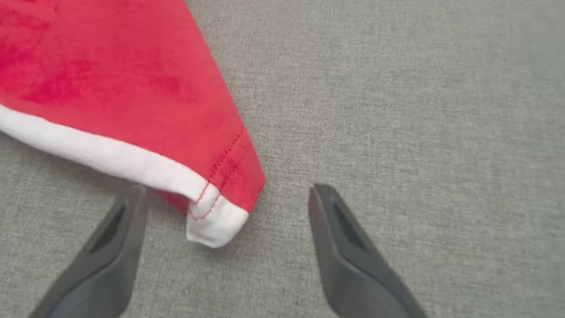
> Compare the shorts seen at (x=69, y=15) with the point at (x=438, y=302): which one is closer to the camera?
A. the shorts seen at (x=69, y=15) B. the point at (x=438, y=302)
B.
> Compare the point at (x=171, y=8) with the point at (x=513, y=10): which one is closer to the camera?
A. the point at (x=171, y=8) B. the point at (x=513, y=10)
A.
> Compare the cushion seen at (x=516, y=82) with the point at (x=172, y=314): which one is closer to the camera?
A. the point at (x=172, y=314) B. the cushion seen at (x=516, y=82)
A.
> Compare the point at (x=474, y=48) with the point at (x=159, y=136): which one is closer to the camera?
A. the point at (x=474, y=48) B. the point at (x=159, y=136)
B.
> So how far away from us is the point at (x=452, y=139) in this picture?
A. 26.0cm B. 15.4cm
B.
